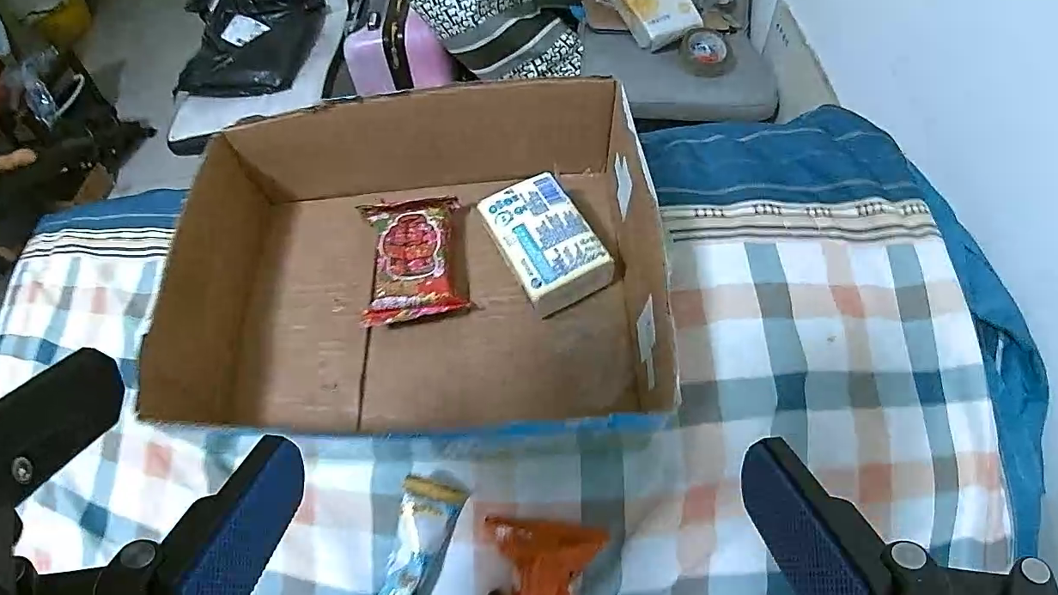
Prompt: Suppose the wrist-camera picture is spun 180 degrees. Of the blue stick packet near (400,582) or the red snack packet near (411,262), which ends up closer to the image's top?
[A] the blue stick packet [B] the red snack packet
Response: A

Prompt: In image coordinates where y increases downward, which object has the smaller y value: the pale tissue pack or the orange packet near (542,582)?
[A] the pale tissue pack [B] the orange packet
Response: A

